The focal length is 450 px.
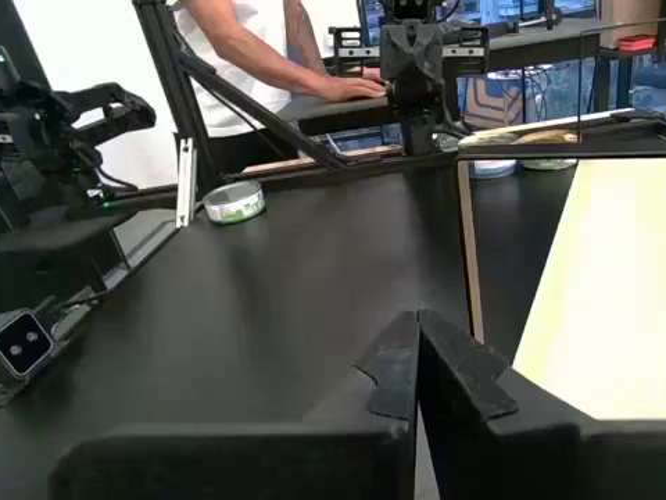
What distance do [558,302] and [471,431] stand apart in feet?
0.830

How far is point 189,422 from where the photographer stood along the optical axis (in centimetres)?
32.3

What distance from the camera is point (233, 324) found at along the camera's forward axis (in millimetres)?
423

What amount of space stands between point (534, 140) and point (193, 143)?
548 millimetres

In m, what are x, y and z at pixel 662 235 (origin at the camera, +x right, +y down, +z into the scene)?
(0.254, -0.011, 0.323)

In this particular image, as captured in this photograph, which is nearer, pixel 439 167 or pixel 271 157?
pixel 439 167

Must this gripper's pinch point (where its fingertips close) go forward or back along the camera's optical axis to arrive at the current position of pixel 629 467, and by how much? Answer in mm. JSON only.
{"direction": "back", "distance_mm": 74}

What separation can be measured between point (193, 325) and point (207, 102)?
487 mm

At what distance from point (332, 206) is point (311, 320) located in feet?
0.902

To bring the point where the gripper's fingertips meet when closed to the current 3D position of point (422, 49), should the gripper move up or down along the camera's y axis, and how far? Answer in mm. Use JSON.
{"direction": "up", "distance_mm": 242}

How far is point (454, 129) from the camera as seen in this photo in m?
0.707

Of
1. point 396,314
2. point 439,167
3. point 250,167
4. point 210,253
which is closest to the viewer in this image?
point 396,314

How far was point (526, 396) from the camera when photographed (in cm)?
6.2

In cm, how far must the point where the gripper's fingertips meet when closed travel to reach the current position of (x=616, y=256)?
27.9

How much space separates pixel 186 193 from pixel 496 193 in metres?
0.462

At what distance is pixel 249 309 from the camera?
440 millimetres

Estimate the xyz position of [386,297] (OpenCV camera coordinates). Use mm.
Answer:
(49, 43, 405)

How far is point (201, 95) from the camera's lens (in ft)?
2.574

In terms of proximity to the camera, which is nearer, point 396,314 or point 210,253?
point 396,314

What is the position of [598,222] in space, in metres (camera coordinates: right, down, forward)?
(0.225, -0.023, 0.362)

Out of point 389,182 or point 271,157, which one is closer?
point 389,182

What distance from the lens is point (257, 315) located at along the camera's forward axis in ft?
1.399

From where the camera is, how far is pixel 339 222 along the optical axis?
1.922 ft

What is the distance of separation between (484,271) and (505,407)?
0.368 meters

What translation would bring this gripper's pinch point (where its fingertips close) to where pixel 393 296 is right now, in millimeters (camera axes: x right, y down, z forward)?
(34, 23, 297)

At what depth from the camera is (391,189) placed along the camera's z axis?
2.143 feet

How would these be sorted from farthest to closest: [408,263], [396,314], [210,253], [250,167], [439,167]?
[250,167]
[439,167]
[210,253]
[408,263]
[396,314]
